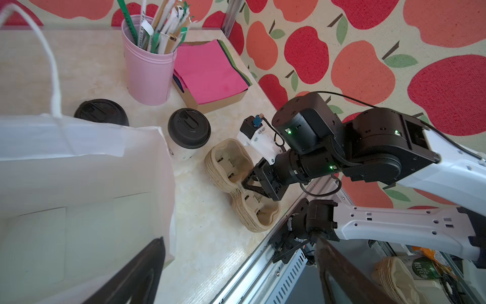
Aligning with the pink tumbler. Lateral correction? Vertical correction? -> left 7.4 inches, up 2.8 inches
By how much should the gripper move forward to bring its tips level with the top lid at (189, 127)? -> 10.5 inches
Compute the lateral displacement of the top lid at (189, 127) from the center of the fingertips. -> left 4.0 inches
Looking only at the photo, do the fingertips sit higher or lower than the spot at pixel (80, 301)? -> higher
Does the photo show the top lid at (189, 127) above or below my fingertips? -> above
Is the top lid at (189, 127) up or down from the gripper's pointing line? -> down
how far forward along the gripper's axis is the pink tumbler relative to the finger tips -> 12.9 inches
